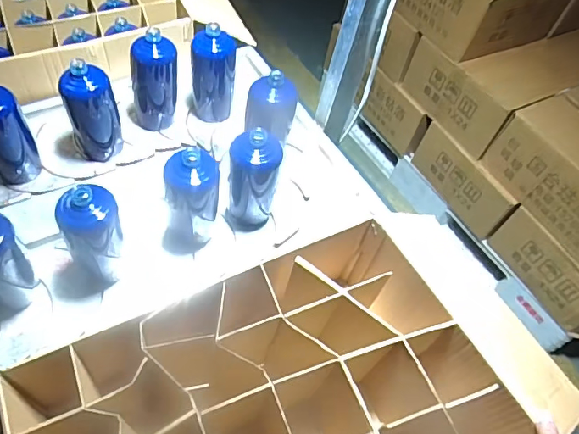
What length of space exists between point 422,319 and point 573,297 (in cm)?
88.1

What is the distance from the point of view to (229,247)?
795 millimetres

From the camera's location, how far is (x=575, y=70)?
57.95 inches

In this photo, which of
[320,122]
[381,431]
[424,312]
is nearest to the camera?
[381,431]

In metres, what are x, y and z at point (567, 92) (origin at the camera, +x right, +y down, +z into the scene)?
(0.764, -0.344, 1.395)

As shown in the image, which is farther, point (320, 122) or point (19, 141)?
point (320, 122)

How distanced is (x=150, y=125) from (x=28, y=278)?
0.38 m

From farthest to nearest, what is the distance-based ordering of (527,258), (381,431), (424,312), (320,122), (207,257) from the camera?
(527,258)
(320,122)
(207,257)
(424,312)
(381,431)

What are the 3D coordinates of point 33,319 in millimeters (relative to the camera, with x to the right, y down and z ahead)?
(-380, 152, 671)

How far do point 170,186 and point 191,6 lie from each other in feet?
1.77

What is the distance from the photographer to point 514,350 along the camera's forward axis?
2.368ft

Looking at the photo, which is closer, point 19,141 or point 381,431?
point 381,431

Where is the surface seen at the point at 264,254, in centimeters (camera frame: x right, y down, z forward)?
(-4.4, 6.4, 80.2)

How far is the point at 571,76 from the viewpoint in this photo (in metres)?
1.46

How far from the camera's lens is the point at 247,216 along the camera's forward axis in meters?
0.80

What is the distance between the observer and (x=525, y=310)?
154.9cm

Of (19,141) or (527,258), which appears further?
(527,258)

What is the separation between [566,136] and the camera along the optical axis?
4.397 ft

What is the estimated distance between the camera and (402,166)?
1766mm

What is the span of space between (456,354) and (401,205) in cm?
123.2

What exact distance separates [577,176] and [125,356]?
1.16m

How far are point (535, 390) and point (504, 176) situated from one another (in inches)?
34.26

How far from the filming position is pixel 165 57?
82.3cm
